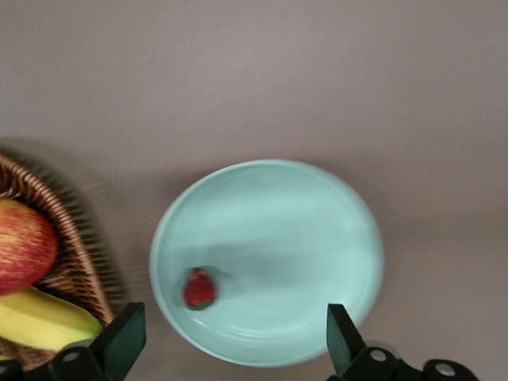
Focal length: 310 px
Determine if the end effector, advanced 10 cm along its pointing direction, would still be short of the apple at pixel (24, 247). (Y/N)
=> N
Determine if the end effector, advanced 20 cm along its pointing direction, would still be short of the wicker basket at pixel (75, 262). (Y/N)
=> N
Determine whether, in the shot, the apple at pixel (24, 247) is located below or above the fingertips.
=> In the shot, the apple at pixel (24, 247) is above the fingertips.
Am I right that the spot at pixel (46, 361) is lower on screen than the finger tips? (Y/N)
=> Y.
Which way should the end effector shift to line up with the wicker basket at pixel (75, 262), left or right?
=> Should be left.
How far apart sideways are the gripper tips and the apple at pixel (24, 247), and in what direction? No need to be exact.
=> Close to 16 cm left.
